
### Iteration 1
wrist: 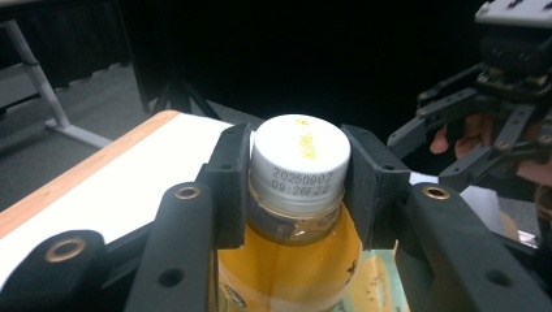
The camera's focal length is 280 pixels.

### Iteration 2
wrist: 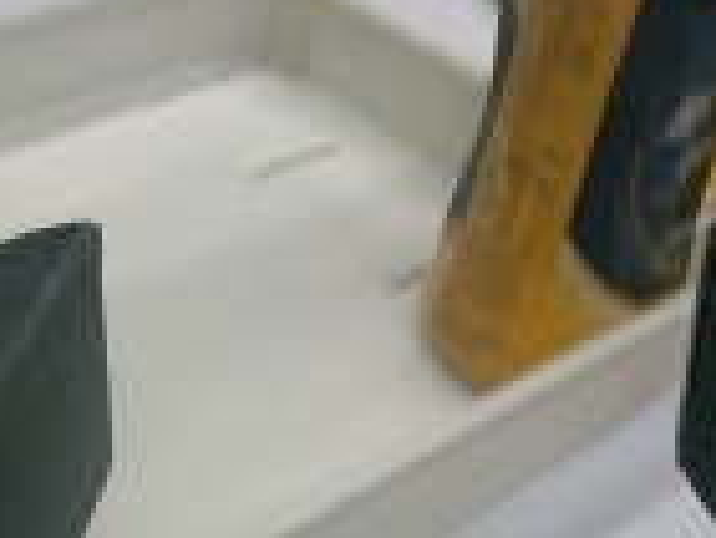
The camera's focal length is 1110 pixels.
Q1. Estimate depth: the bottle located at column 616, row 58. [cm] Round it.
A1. 21cm

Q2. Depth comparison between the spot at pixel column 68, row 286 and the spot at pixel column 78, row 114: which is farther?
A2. The spot at pixel column 78, row 114

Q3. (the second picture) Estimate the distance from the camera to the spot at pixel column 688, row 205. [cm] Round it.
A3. 24cm

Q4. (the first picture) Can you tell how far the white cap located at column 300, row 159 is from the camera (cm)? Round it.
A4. 9cm

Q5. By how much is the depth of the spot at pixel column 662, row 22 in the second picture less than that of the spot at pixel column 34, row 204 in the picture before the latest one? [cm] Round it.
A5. 15cm

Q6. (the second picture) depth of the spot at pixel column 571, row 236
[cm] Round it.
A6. 24cm

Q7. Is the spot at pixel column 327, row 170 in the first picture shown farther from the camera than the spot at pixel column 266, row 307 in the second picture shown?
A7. No

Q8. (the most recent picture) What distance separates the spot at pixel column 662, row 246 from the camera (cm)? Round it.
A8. 24cm

